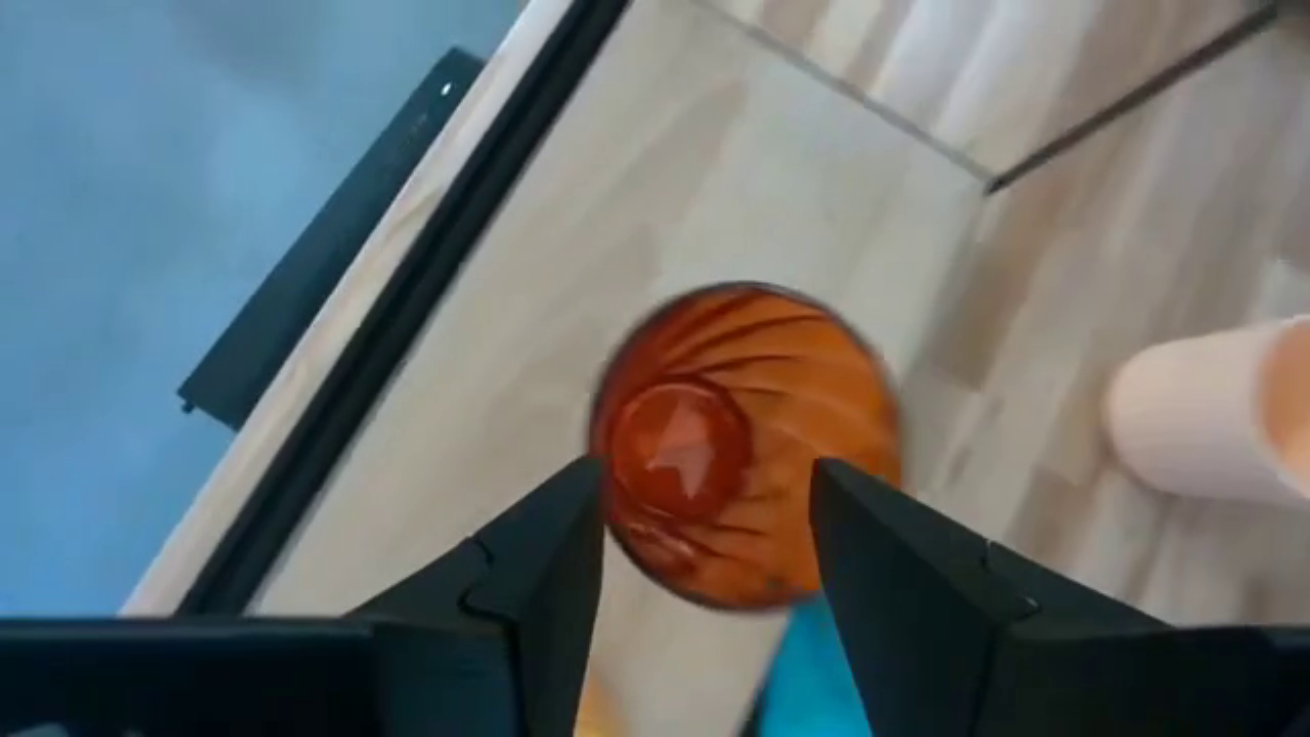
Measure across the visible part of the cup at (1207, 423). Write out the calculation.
Physical size ≈ 8.2 cm
Opposite edges: (1207, 336), (1207, 496)
Size in pixels = 496 − 336 = 160 px
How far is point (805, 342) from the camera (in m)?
0.19
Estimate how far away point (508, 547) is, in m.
0.07
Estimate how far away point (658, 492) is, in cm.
17.6
